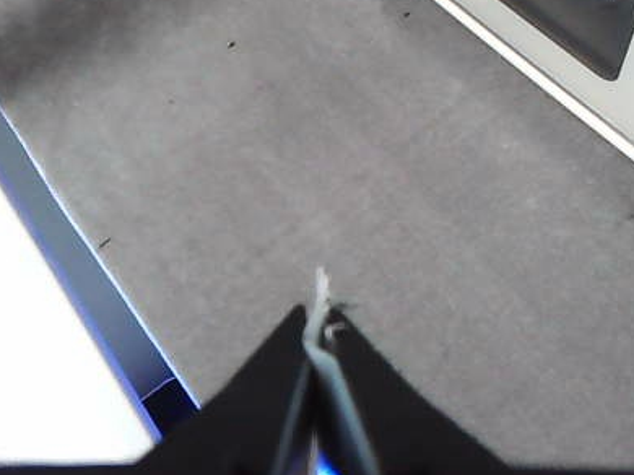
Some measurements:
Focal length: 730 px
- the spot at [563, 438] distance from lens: 38.2 cm
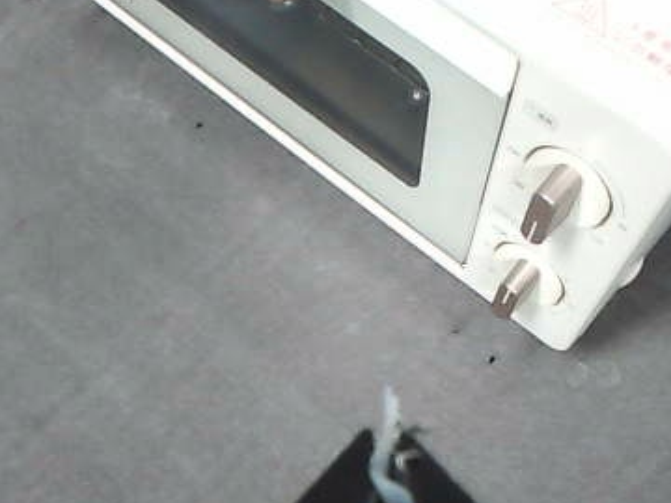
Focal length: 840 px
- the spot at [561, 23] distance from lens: 27.1 cm
